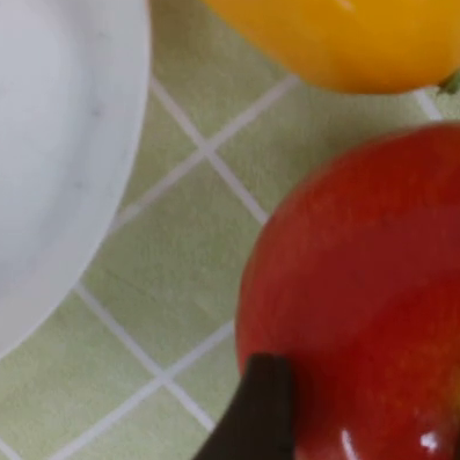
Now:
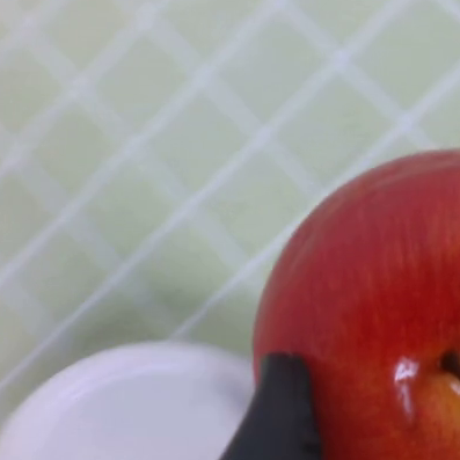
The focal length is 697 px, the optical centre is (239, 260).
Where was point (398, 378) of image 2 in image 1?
moved
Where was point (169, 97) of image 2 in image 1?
out of view
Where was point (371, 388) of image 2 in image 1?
moved
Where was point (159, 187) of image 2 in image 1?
out of view
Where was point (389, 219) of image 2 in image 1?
moved
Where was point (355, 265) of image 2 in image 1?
moved
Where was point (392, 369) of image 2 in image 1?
moved
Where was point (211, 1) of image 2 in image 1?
out of view
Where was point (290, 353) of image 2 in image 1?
on the gripper
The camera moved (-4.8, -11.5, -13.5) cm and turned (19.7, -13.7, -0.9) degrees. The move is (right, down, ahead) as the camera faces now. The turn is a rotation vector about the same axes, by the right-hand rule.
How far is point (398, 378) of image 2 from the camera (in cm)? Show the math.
Match in image 1: it moved, so can't triangulate
Depth by eye ≈ 10.5 cm
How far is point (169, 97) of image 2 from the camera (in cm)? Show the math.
Match in image 1: out of view, so can't triangulate
Depth by eye ≈ 31.3 cm
